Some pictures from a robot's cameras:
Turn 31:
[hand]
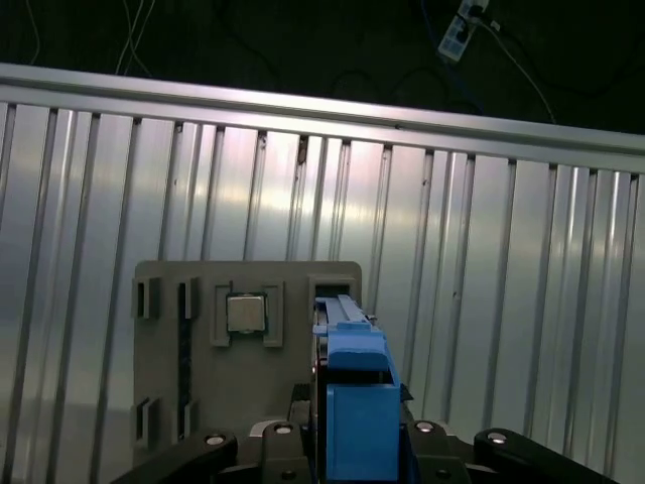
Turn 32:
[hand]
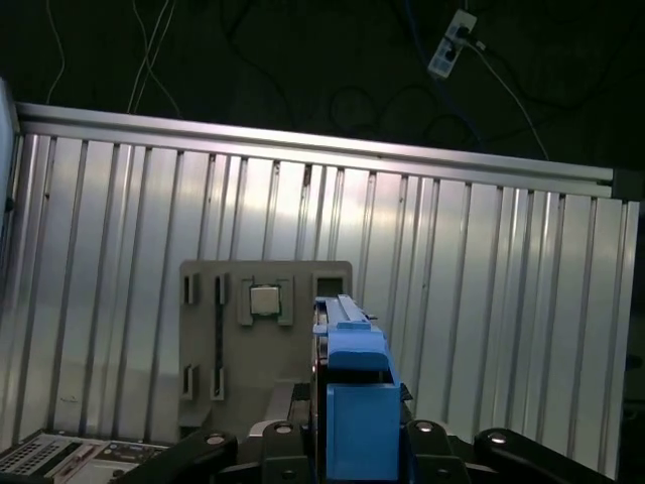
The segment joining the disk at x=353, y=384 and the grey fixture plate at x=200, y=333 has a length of 396 millimetres.
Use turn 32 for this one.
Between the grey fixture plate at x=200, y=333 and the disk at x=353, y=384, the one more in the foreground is the disk.
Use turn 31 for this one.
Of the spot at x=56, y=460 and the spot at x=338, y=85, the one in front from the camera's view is the spot at x=56, y=460.
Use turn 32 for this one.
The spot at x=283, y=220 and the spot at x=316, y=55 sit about 1049 millimetres from each other.
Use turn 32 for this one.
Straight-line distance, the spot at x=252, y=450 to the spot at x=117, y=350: 445 millimetres.
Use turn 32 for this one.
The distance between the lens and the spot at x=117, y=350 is 485 millimetres.
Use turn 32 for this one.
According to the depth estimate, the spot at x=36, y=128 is 490 millimetres from the camera.
